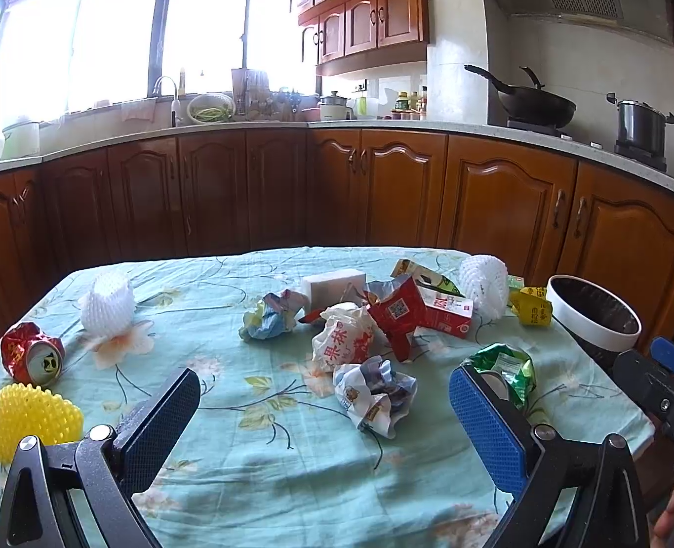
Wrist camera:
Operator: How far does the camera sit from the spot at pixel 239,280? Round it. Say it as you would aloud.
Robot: eighteen inches
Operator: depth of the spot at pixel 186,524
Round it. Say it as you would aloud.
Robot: five inches
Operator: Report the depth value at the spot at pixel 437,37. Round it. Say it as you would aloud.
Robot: forty-two inches
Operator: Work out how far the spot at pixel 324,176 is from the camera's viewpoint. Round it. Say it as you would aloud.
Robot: sixty-one inches
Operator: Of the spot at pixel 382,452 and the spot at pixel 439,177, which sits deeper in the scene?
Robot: the spot at pixel 439,177
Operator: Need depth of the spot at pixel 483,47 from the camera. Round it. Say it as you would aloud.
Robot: thirty-six inches
